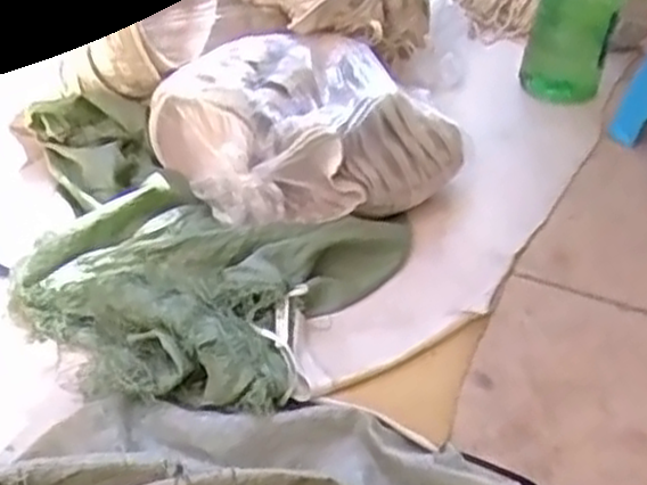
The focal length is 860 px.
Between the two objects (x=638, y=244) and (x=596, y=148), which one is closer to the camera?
(x=638, y=244)

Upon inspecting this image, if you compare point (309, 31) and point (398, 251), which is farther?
point (309, 31)

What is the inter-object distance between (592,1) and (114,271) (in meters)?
1.139

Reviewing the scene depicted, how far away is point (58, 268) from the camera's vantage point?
1.147 metres

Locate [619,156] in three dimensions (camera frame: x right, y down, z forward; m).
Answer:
(0.562, -0.164, 1.649)

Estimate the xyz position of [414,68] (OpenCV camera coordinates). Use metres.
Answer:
(0.182, -0.349, 1.731)

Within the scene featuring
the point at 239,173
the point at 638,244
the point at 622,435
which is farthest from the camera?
the point at 638,244

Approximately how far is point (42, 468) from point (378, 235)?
639 millimetres

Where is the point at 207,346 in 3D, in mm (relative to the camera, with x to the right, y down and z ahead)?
(-136, 122, 1004)

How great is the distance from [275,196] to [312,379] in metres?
0.338

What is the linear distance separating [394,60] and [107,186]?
0.671m

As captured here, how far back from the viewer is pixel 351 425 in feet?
3.218

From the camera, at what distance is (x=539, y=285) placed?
1.299 m

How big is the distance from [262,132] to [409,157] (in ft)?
0.797

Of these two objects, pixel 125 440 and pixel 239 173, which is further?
pixel 239 173

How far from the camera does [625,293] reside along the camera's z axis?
4.284 ft

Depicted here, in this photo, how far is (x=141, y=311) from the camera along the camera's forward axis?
1.064 m

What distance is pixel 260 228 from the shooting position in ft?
4.095

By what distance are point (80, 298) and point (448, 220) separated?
1.980 ft

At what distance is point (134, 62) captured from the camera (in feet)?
4.536

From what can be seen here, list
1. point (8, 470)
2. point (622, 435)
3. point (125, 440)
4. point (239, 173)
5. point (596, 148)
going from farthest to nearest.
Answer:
1. point (596, 148)
2. point (239, 173)
3. point (622, 435)
4. point (125, 440)
5. point (8, 470)

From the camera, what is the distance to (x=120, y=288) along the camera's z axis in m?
1.078

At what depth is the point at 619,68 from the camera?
2.069 metres
